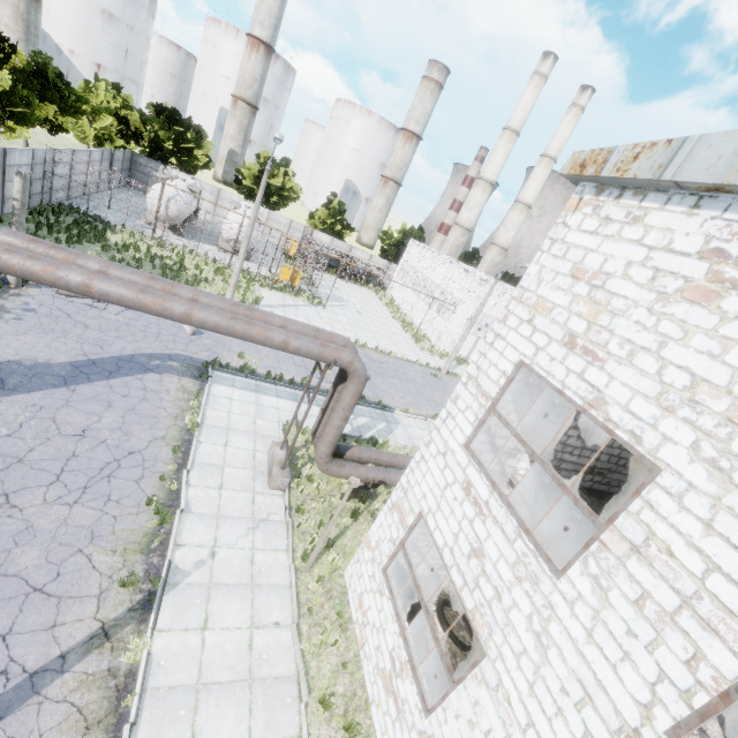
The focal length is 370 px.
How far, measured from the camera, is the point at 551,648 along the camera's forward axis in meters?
4.99

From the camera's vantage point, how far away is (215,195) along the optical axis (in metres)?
44.2

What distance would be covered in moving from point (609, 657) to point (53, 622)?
938cm

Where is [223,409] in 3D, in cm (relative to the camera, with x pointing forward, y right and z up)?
(1465, -579, -163)

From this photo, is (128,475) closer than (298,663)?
No

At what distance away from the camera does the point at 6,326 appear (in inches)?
532

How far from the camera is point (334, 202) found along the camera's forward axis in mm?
50125

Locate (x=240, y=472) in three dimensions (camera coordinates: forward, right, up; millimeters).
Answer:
(12219, -4257, -3417)

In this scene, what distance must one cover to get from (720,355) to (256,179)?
52.9 metres

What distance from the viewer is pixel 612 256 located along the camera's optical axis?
18.6ft

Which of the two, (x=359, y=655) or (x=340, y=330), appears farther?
(x=340, y=330)

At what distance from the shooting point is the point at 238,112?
77000 mm

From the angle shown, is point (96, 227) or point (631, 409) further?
point (96, 227)

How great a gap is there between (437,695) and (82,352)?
52.2 ft

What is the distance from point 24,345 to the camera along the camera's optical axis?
13.1 meters

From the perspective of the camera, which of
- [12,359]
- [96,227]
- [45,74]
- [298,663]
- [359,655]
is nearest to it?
[298,663]

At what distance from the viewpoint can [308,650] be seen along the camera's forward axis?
8.41 metres

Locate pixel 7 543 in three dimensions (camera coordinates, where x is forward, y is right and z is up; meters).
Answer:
(7.82, -7.66, -3.70)

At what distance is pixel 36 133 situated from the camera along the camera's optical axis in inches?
1791

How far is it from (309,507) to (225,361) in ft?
29.7

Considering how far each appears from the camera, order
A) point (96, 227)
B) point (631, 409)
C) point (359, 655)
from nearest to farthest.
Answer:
1. point (631, 409)
2. point (359, 655)
3. point (96, 227)

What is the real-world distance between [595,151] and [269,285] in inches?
1090

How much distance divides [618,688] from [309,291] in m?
34.2
